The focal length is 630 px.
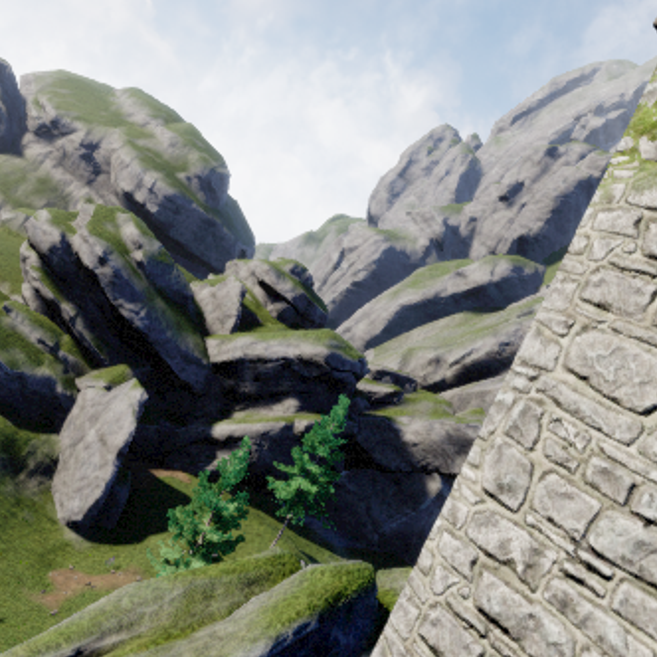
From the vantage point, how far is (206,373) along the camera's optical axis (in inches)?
1886

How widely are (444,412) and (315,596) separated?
45.7 metres

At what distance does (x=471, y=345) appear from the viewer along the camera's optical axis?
63050mm

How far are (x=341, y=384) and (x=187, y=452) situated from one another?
12.6 metres

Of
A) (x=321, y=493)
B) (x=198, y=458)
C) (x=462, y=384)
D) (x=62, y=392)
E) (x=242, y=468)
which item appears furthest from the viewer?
(x=462, y=384)

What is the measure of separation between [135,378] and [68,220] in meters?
15.7

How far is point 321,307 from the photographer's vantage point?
194 feet

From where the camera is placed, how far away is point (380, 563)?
165 ft

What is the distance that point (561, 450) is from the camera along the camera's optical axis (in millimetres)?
6300

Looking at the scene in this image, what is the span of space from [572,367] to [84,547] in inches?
1467

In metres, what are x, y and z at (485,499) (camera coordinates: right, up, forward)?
(1.48, -1.60, 6.64)

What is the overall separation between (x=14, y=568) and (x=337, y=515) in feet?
86.0

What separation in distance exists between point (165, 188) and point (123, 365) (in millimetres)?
27462

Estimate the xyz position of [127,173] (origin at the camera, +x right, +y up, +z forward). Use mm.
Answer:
(-22971, 17795, 68198)

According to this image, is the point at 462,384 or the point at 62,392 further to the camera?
the point at 462,384

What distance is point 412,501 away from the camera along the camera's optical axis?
168ft

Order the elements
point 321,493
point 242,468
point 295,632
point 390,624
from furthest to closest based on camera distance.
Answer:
point 321,493 → point 242,468 → point 295,632 → point 390,624

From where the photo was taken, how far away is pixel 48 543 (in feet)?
120

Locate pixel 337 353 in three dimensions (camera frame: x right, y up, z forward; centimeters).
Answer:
(39, -150, 4700)

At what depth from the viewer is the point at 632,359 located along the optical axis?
6.10 m

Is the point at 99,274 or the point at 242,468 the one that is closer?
the point at 242,468

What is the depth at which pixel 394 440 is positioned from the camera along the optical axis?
5148 cm

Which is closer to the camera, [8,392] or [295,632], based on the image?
[295,632]
